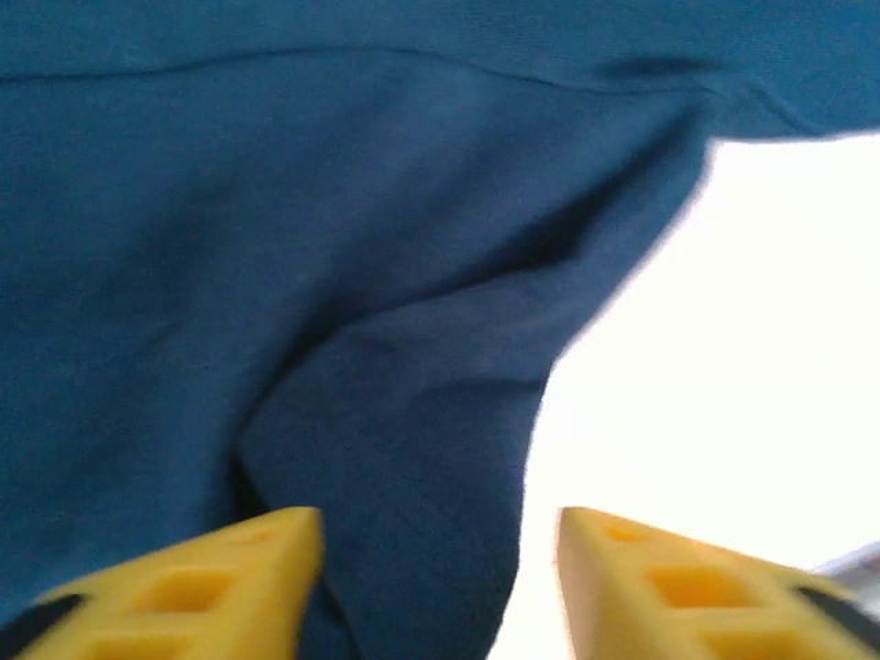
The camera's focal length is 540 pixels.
Query: Where's the blue cloth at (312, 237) relative to the claw, left or right?
Result: Left for the blue cloth.
Query: How deep is the blue cloth relative to the fingertips, in the gripper's pointing direction, in centimeters?
Result: That'd be 3.4 centimeters.
Query: in gripper frame, up/down to the blue cloth, in centimeters?
Result: The blue cloth is 4.3 centimeters up.
